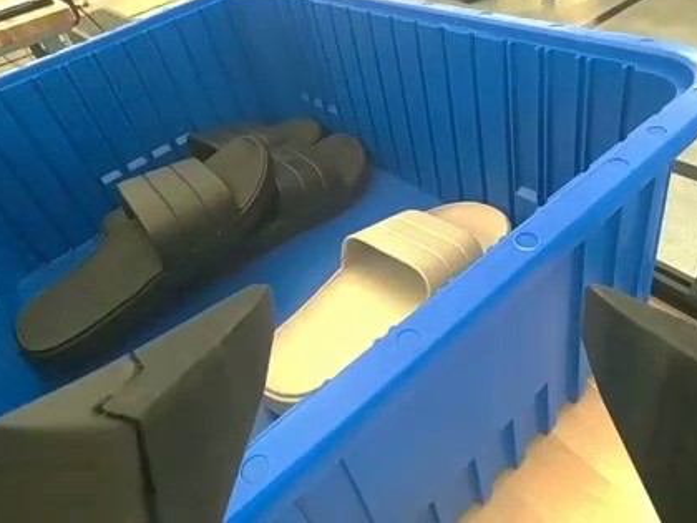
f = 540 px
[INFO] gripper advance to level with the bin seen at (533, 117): 31.3cm
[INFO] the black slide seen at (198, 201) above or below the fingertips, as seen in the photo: above
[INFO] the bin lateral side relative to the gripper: right
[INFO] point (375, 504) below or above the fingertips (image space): below
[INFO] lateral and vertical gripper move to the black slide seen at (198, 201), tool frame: 17.6cm left; 9.3cm down
